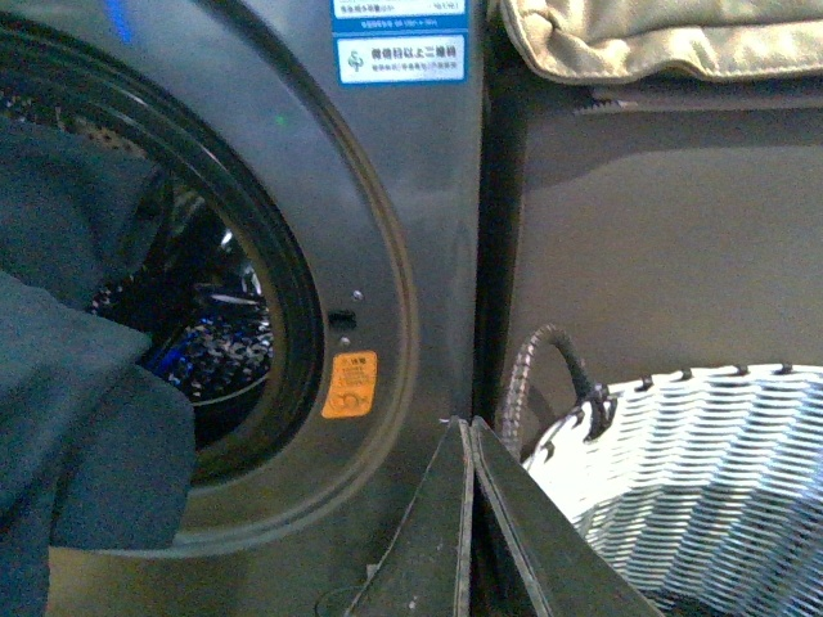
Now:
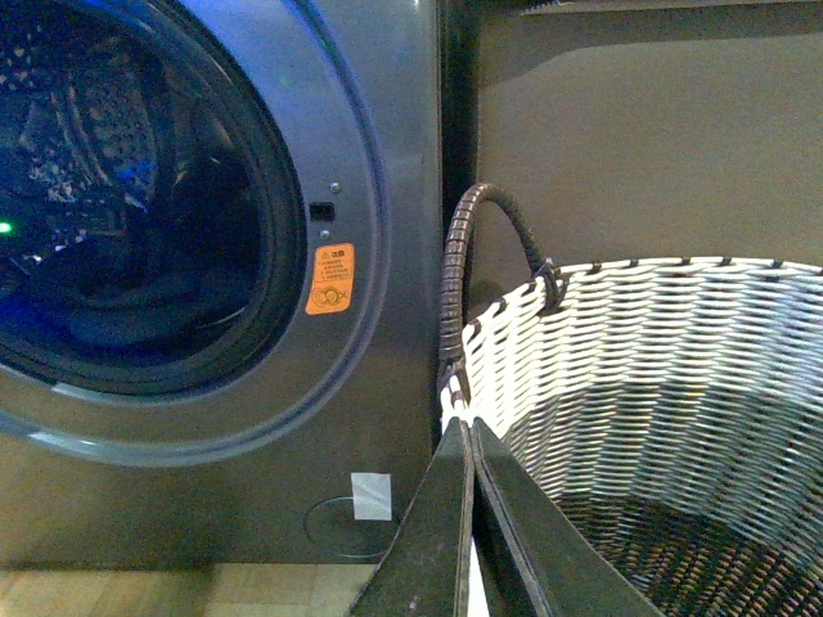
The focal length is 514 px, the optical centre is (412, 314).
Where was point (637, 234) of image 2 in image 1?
[689, 341]
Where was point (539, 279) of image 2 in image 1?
[586, 406]
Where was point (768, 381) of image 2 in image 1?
[819, 488]
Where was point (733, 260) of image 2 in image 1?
[794, 368]
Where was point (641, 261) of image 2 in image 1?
[694, 372]
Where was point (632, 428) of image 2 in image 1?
[668, 527]
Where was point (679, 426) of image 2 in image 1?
[720, 527]
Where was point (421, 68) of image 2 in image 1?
[461, 180]
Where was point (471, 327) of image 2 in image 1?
hidden
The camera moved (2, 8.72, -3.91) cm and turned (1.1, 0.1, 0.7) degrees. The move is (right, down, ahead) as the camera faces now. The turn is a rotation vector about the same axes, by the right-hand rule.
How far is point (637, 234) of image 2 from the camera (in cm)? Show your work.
In image 1: (689, 341)
Lens distortion: small
With the camera's turn undone = (689, 341) rotated by (-1.1, -0.1, -0.7) degrees = (689, 347)
Shift in y = 347 - 234 = 113 px
Pixels from centre = 347 - 314 = 33 px
Depth = (focal length * move down - pixels from centre * move ahead) / shift = (514 * 8.72 - 33 * (-3.91)) / 113 = (4482.08 - (-129.03)) / 113 = 4611.11 / 113 = 40.8 cm
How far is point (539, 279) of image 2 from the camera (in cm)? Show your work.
In image 1: (586, 406)
Lens distortion: small
With the camera's turn undone = (586, 406) rotated by (-1.1, -0.1, -0.7) degrees = (587, 414)
Shift in y = 414 - 279 = 135 px
Pixels from centre = 414 - 314 = 100 px
Depth = (focal length * move down - pixels from centre * move ahead) / shift = (514 * 8.72 - 100 * (-3.91)) / 135 = (4482.08 - (-391)) / 135 = 4873.08 / 135 = 36.1 cm
